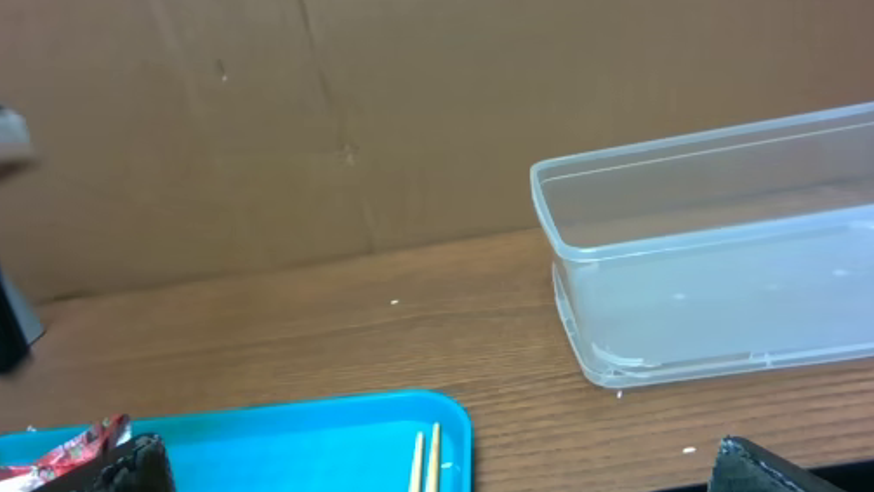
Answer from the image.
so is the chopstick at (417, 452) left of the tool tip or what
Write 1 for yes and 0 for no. 1
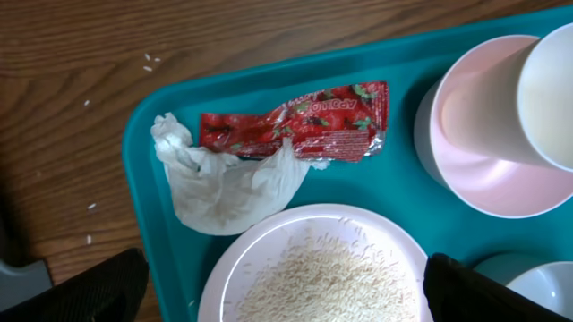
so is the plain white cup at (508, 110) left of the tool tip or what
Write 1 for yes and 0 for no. 0
